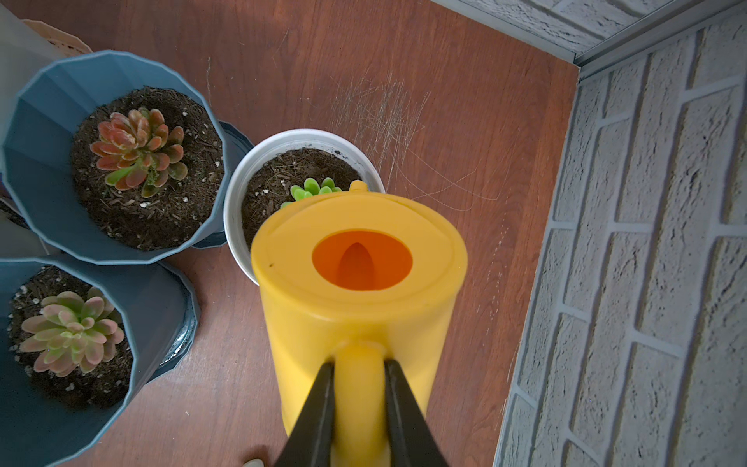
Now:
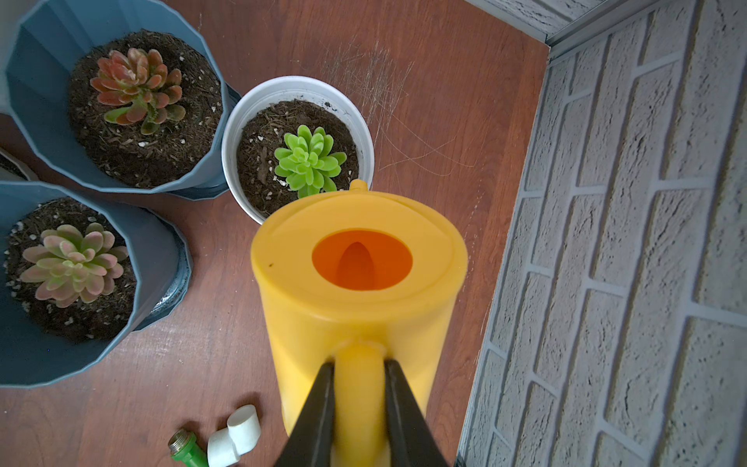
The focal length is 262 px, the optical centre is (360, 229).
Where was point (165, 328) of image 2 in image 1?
[172, 378]
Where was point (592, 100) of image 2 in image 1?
[631, 126]
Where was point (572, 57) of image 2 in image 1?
[605, 76]
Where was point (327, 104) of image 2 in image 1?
[337, 152]
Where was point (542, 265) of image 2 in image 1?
[576, 307]
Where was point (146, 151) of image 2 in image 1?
[147, 212]
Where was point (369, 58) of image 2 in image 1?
[382, 91]
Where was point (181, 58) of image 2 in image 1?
[184, 114]
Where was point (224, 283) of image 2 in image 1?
[232, 330]
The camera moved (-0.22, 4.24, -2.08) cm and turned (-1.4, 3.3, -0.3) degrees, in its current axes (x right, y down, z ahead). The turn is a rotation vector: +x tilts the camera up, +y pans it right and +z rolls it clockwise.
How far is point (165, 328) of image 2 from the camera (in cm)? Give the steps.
Same point in image 1: (172, 378)
Lens distortion: small, but non-square pixels can throw off triangulation
Estimated depth: about 31.7 cm
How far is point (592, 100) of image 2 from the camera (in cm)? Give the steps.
Same point in image 1: (631, 126)
Lens distortion: small, but non-square pixels can throw off triangulation
Estimated depth: about 38.6 cm
